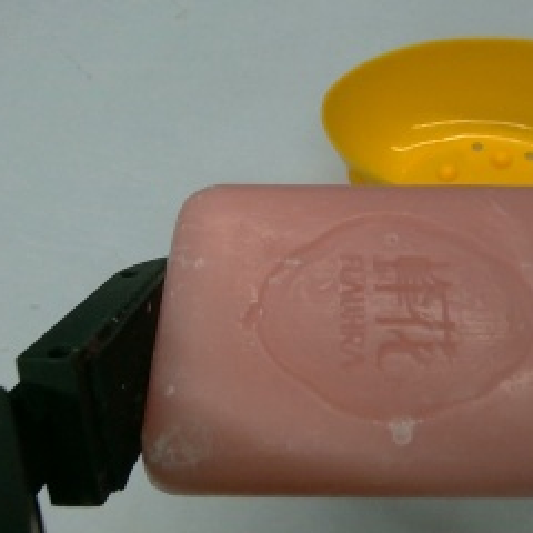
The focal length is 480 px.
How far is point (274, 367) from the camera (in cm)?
7.4
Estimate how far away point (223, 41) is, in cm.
28.8
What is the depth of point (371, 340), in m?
0.075
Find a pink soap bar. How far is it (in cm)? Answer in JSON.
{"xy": [394, 356], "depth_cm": 7.4}
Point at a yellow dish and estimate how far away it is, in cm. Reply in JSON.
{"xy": [474, 112], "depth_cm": 18.8}
